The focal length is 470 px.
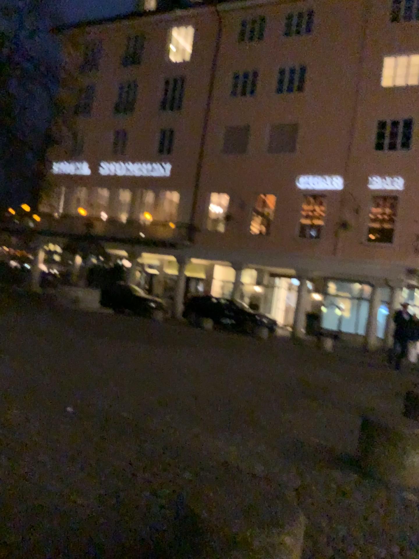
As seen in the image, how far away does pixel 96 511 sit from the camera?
88.4 inches

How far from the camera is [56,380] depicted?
177 inches

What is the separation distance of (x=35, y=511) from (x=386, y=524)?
1859mm

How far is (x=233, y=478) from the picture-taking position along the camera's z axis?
193cm

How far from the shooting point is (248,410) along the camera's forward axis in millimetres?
4539

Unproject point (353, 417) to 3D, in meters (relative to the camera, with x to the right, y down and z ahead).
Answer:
(1.52, 1.51, 4.92)

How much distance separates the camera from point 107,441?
3145mm

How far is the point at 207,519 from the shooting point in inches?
63.6

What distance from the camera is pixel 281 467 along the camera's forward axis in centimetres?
318

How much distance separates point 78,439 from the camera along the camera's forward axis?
310cm

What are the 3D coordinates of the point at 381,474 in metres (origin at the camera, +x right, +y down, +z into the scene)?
(1.23, 1.42, 3.32)

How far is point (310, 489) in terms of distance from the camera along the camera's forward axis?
2.91 m

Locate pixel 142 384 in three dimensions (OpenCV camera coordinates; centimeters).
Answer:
(-70, 116, 489)

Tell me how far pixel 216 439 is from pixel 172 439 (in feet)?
1.15
